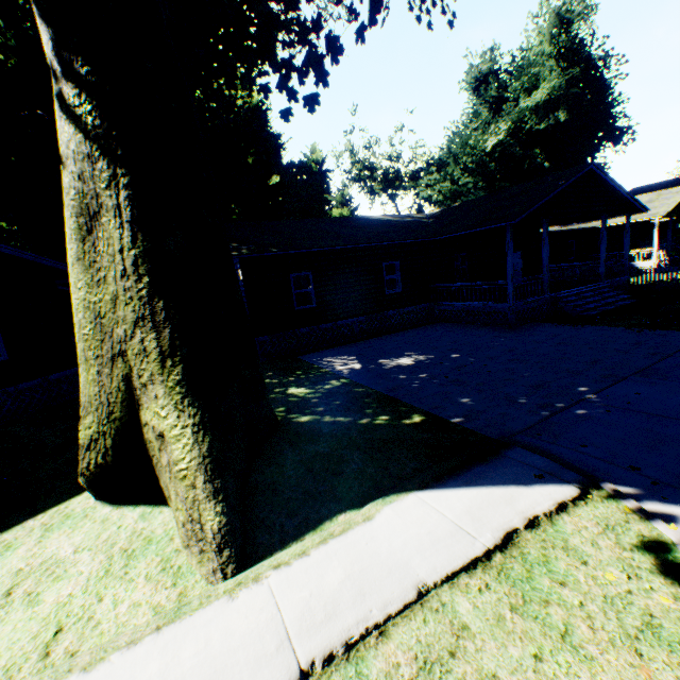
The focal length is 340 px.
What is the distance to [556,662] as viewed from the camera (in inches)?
104

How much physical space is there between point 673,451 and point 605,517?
2215mm

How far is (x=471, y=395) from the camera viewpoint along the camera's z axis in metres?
8.21

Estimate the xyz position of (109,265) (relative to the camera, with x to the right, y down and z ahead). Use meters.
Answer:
(-3.53, -1.15, 5.21)

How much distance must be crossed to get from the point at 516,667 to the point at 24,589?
5.48 metres

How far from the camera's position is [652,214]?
26.7 meters

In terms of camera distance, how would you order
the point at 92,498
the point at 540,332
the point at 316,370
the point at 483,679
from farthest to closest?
the point at 540,332, the point at 316,370, the point at 92,498, the point at 483,679

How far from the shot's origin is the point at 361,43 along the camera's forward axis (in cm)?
1590

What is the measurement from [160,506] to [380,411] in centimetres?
470

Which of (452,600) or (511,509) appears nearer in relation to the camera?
(452,600)

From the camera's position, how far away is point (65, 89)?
4.93 m

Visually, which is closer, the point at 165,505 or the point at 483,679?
the point at 483,679

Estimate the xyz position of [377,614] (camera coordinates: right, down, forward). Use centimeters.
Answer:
(36, 259, 321)

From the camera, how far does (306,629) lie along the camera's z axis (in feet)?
10.3

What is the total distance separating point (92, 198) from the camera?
5.16m

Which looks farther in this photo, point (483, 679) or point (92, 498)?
point (92, 498)

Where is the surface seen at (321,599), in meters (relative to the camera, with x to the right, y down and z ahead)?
(-0.19, 2.62, 3.43)

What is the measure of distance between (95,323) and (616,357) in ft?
40.6

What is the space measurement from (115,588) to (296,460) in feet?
9.95

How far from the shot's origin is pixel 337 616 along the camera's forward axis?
323cm

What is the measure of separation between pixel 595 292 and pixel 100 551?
20550 mm

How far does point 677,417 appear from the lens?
596 centimetres

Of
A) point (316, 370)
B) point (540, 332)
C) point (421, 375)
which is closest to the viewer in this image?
point (421, 375)
